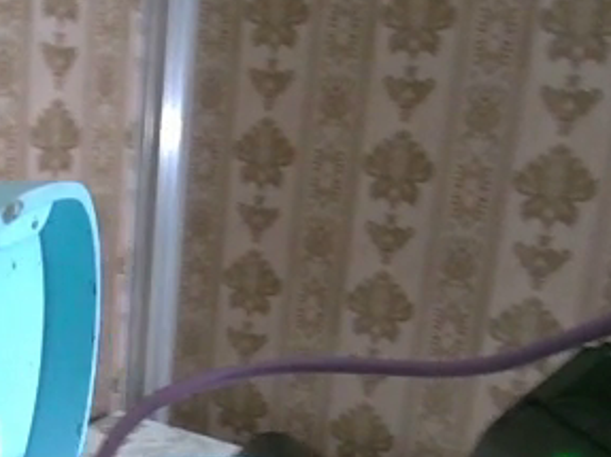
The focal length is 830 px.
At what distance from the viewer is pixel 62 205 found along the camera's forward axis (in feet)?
0.28

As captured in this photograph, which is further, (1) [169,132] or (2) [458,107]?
(1) [169,132]

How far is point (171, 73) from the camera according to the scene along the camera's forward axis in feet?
2.87

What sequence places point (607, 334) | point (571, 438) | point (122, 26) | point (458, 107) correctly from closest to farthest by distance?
point (571, 438)
point (607, 334)
point (458, 107)
point (122, 26)

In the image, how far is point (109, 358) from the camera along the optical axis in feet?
2.91

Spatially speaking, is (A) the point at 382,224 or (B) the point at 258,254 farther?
(B) the point at 258,254

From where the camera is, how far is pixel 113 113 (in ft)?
2.77

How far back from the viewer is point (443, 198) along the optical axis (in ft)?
2.59

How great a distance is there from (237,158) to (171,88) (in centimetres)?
10.0

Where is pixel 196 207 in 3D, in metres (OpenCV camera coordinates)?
(-0.118, -0.022, 0.899)

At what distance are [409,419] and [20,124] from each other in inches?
18.14

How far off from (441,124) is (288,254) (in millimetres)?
197

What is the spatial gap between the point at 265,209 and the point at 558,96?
296mm

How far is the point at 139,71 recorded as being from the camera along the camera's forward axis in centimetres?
87.4

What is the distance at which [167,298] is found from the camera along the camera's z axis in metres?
0.91

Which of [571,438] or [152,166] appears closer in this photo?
[571,438]

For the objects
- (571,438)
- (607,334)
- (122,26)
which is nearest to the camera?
(571,438)

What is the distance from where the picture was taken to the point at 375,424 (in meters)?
0.83

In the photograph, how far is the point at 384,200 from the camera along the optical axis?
815 millimetres

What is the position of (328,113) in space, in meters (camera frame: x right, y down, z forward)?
(0.021, -0.109, 0.832)

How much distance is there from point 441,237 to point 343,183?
0.359ft

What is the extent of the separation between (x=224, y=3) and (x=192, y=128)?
12.9 centimetres

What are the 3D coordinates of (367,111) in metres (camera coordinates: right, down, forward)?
(0.056, -0.109, 0.816)
